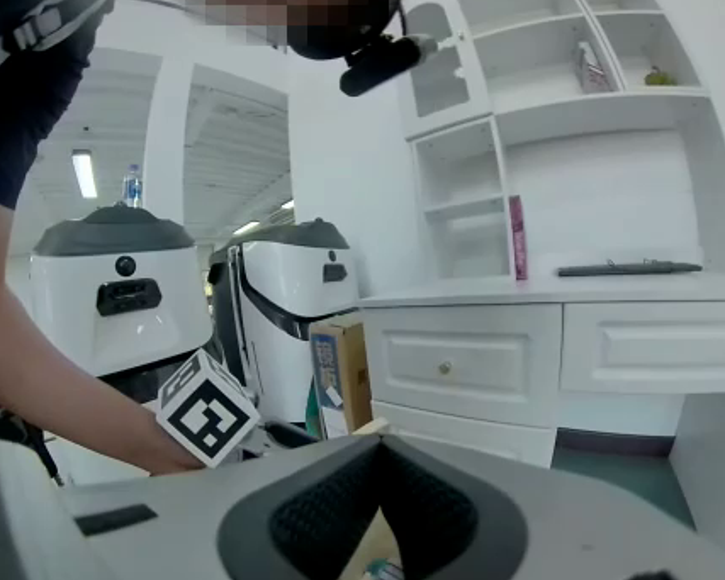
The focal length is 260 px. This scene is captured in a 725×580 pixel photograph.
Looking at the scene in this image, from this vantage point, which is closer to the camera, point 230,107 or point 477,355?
point 477,355

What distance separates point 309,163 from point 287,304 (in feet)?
3.976

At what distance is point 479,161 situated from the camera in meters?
0.948

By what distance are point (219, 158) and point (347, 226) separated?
2.870 meters

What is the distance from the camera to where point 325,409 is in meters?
0.801

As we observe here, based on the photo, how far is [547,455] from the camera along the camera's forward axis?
347 mm

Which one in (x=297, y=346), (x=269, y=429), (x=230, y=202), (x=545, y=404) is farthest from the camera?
(x=230, y=202)

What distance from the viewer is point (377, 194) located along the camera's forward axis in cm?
135.7

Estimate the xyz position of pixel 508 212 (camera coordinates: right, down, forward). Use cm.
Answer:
(42.5, -23.2, 67.0)

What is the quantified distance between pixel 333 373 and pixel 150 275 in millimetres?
599

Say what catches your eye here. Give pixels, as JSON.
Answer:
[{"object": "bin", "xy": [374, 572]}]

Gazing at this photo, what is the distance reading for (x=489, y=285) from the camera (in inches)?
22.17

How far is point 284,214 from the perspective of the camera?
203.35 inches

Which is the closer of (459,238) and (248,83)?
(459,238)

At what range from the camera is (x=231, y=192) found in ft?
14.500

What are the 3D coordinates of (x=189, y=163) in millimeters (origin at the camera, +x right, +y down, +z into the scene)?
(-2438, -1793, 3051)

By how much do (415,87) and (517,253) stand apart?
27.56 inches

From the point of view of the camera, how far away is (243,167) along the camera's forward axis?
3.546 metres
